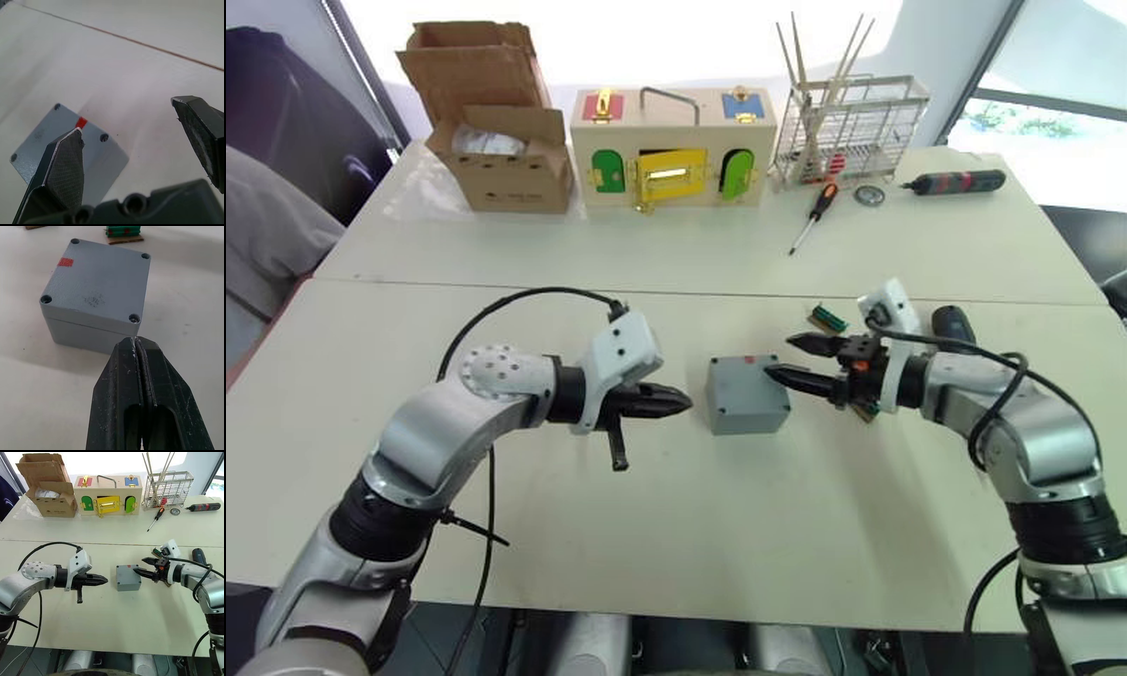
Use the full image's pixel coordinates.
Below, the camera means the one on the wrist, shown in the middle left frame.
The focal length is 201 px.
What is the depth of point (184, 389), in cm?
6.4
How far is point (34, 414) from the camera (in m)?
0.151
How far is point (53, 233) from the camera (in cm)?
27.0
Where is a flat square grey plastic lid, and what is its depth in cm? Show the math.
Location: (96, 289)
Endpoints: (52, 276), (144, 295)
Span in the image = √((144 − 52)² + (295 − 276)²) = 94 px
Physical span ≈ 7.1 cm
Depth = focal length × physical span ÷ span in the image = 201 × 7.1 ÷ 94 = 15.2 cm
